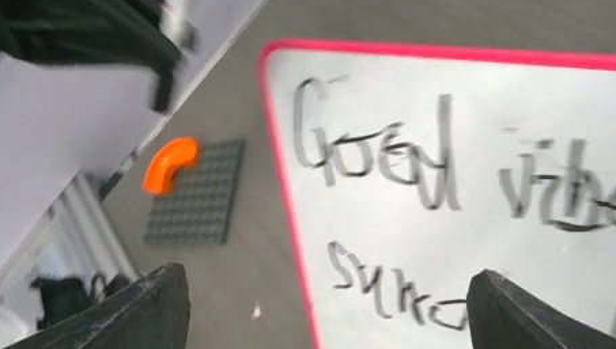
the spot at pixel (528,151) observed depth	29 centimeters
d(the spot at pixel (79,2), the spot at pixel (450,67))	18 centimeters
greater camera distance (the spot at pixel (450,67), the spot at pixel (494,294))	The spot at pixel (450,67)
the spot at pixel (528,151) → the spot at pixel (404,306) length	16 centimeters
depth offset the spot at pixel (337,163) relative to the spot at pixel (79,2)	12 centimeters
